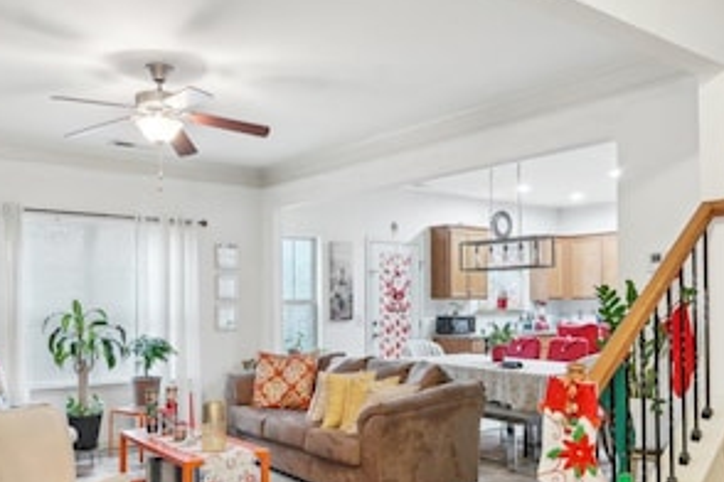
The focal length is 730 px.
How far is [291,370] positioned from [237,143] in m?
2.02

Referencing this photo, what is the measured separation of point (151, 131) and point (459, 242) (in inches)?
241

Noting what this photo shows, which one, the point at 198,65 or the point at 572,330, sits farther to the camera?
the point at 572,330

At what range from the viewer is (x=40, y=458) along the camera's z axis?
2.93 metres

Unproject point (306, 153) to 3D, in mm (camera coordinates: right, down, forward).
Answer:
(-540, -813, 6932)

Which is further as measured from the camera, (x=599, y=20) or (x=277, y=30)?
(x=277, y=30)

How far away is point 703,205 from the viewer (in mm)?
2993

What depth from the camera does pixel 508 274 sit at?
407 inches

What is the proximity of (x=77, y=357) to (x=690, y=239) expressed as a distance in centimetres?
498

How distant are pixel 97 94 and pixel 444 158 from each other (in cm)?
255

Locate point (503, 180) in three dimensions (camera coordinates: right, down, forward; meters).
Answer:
(1.70, -0.72, 9.09)

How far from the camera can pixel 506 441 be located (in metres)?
6.47

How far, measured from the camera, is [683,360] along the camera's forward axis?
2.85 metres

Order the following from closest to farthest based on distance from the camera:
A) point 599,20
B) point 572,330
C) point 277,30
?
point 599,20
point 277,30
point 572,330

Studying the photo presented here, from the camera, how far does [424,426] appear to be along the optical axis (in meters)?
4.66

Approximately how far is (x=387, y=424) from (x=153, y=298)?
10.2 feet

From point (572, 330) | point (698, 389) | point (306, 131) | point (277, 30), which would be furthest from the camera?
point (572, 330)

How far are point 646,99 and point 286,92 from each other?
2214 millimetres

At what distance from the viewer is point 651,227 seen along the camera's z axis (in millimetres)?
4329

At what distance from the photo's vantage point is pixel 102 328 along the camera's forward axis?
21.3 ft

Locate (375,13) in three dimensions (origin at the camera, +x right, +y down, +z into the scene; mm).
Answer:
(55, -1106, 3647)

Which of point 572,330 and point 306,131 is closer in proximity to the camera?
point 306,131

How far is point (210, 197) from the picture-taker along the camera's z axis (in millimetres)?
7285
